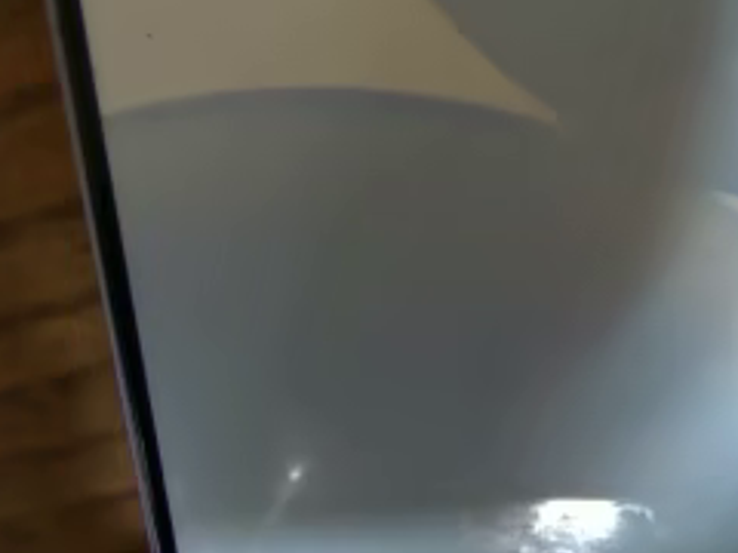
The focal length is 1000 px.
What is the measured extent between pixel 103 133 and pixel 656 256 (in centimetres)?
3.8

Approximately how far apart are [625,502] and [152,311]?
3.9 cm

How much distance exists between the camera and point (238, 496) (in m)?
0.081

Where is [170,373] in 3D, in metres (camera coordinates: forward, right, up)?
(0.077, -0.014, -0.007)

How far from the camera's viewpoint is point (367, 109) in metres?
0.067

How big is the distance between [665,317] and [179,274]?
3.5 cm

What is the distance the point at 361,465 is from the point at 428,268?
1.8 centimetres

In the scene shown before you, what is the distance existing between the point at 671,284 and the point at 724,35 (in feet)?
0.058

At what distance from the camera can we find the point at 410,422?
0.077 m

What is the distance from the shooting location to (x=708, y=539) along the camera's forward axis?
0.259 feet

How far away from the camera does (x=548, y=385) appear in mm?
74

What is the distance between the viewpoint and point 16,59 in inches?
2.95

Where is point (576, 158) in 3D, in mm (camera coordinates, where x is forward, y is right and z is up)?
(67, 14, 8)

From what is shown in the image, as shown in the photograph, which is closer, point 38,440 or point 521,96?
point 521,96

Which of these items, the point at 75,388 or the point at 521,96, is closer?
the point at 521,96

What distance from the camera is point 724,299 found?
0.228 feet

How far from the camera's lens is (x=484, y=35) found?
0.064m

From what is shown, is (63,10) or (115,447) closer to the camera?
(63,10)

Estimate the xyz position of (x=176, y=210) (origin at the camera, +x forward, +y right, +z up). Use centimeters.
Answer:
(7.2, -1.3, 0.4)

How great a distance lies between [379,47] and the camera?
65 mm

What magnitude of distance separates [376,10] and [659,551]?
4.9cm
